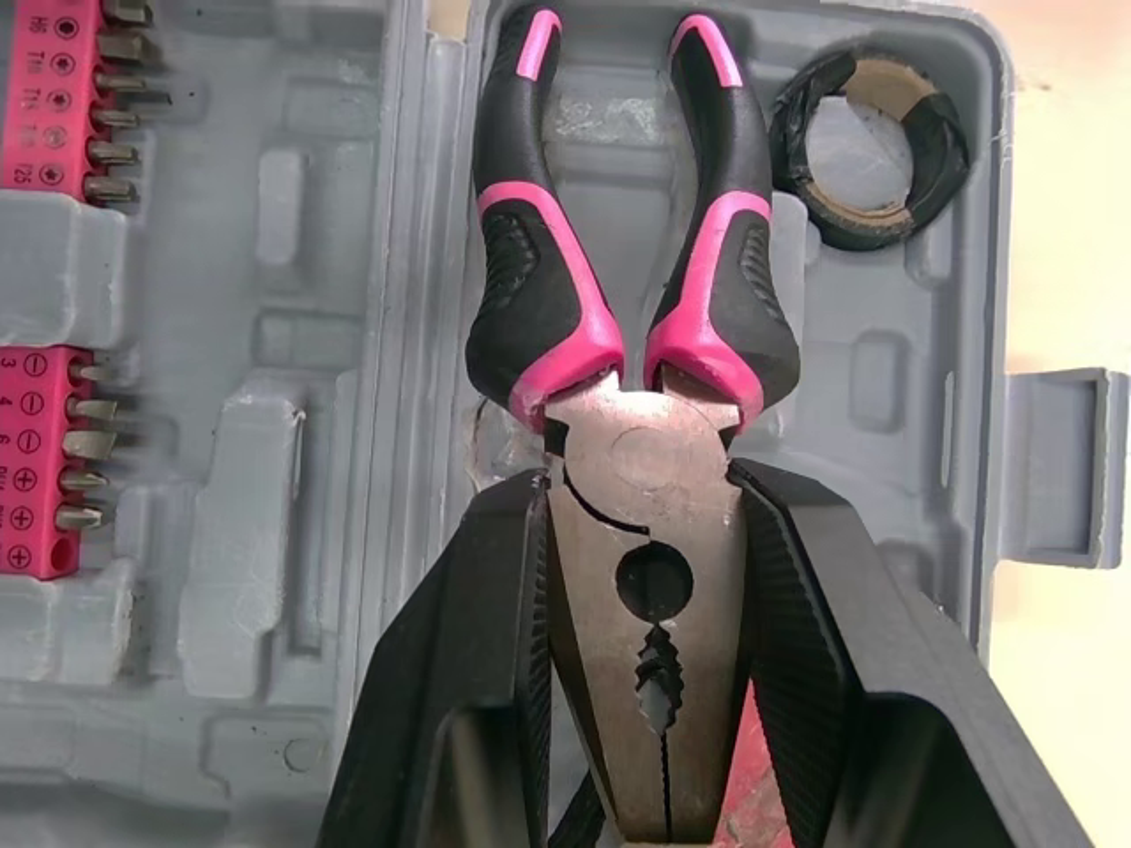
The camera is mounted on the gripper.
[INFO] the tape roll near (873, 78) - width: 0.044 m
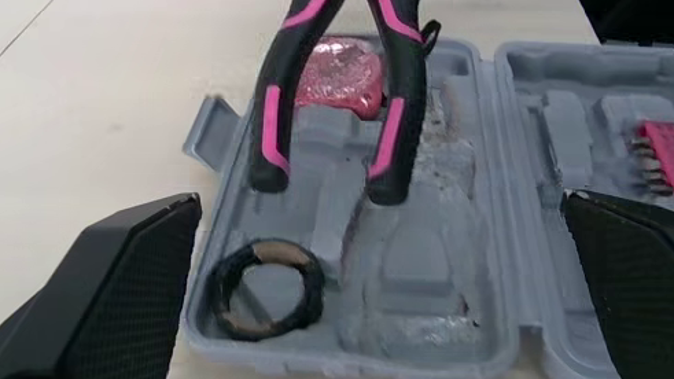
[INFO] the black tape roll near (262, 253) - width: 0.044 m
